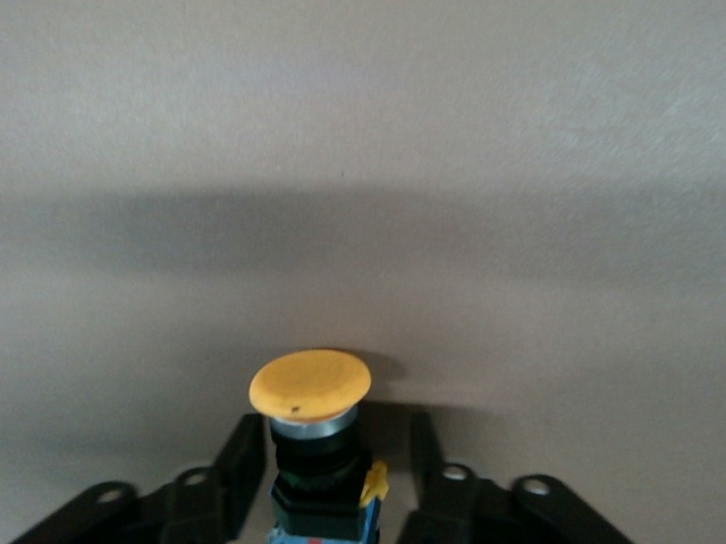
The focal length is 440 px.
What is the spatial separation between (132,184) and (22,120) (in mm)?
44

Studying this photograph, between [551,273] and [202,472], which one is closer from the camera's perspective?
[202,472]

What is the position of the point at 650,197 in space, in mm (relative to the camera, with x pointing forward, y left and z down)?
(129, -84, -23)

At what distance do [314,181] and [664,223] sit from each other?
0.108m

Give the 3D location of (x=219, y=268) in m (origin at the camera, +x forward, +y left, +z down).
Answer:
(0.157, 0.052, -0.002)

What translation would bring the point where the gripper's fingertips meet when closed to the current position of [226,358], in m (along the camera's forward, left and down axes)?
(0.000, 0.041, -0.028)

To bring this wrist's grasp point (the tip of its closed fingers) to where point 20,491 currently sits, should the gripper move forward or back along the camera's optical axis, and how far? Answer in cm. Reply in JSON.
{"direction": "forward", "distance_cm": 3.2}

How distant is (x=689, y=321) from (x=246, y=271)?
144 mm

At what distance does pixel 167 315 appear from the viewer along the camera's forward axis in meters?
0.164

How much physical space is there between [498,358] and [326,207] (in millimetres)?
77

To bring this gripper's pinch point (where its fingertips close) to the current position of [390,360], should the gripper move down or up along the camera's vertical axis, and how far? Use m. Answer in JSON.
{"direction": "up", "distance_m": 0.030}

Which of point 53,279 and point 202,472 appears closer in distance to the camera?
point 202,472

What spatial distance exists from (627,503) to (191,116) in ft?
0.651

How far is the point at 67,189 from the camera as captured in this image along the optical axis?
6.12 inches

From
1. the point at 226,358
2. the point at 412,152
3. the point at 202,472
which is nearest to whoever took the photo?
the point at 202,472

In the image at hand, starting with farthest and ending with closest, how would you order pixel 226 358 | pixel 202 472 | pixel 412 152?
pixel 226 358
pixel 412 152
pixel 202 472

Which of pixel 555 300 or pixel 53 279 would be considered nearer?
pixel 555 300

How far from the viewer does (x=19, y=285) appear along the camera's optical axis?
16.9 centimetres

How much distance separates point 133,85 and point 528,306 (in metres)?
0.148

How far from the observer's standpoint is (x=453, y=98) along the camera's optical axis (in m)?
0.132

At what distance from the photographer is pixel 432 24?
0.129 meters

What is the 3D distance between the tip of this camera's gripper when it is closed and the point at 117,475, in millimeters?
101

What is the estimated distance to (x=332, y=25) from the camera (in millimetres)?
133

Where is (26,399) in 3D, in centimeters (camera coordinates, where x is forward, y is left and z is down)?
(18.2, 14.2, 5.3)

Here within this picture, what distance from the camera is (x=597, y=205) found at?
0.132m

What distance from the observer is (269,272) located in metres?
0.154

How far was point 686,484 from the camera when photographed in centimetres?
14.4
